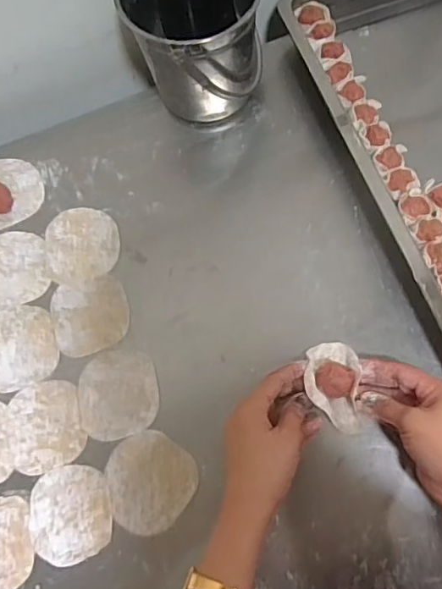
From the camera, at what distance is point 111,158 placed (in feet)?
1.938

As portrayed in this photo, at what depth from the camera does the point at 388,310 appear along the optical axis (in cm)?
50.7

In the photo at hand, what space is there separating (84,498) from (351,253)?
1.116 ft

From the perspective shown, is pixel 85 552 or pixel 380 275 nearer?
pixel 85 552

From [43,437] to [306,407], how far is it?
0.803ft

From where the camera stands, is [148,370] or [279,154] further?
[279,154]

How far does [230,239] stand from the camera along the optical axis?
0.542m

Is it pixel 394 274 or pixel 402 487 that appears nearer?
pixel 402 487

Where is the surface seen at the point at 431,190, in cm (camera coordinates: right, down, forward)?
(20.7, -10.2, 50.3)

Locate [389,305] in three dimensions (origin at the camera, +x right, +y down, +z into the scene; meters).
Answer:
(0.165, 0.011, 0.507)

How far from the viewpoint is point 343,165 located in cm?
55.5

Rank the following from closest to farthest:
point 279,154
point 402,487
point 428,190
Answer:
1. point 402,487
2. point 428,190
3. point 279,154

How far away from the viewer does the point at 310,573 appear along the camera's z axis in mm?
446

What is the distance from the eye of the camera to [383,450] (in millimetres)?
467

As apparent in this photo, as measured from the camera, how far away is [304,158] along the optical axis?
570 millimetres

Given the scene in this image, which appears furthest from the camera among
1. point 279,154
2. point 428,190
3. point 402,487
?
point 279,154

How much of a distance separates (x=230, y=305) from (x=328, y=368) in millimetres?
115

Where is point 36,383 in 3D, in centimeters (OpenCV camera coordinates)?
(-17.4, 8.4, 52.2)

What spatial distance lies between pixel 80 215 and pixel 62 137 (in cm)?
11.5

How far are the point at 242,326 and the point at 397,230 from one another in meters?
0.172

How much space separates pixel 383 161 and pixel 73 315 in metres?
0.346

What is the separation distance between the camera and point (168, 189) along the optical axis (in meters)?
0.572

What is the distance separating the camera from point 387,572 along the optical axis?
439 mm
